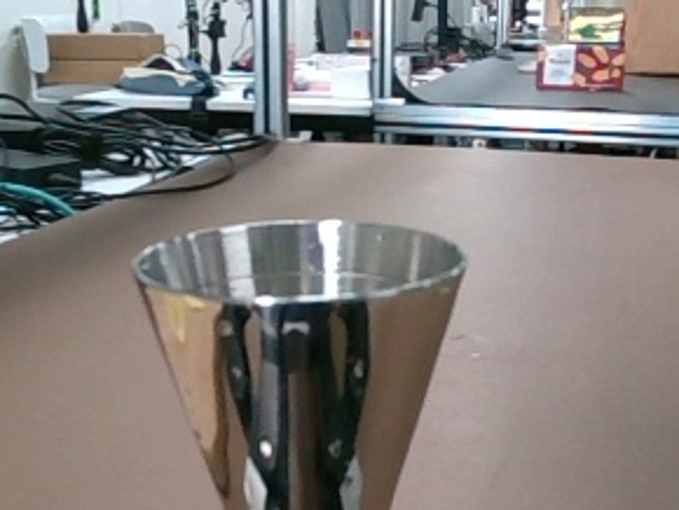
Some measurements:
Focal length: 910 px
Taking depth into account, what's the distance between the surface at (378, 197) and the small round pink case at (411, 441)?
I can't answer that: there isn't a small round pink case in the photo.
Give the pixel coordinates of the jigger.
(298, 347)
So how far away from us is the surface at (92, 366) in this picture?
The depth is 50.6 cm.
